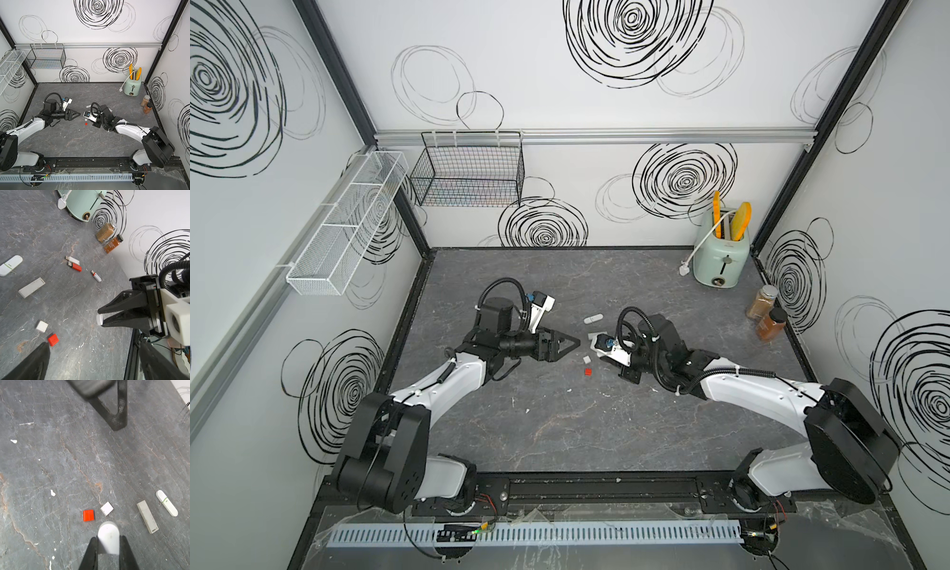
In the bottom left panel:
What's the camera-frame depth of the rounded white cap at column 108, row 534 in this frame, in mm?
Close to 91 millimeters.

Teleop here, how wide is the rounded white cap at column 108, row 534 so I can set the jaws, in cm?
1.6 centimeters

